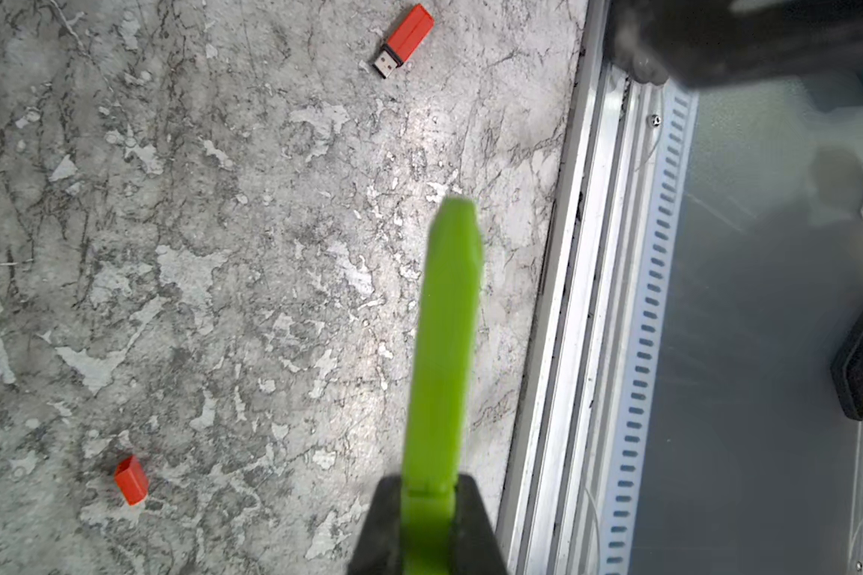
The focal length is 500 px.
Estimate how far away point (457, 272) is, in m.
0.065
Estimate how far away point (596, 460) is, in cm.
38.6
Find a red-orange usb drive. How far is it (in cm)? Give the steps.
Location: (417, 23)
Edges: (379, 72), (427, 12)
Size in the image = √((427 − 379)² + (72 − 12)²) = 77 px
True size ≈ 5.0 cm
Distance = focal length × true size / size in the image = 500 × 5.0 / 77 = 32.5 cm
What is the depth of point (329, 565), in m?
0.290
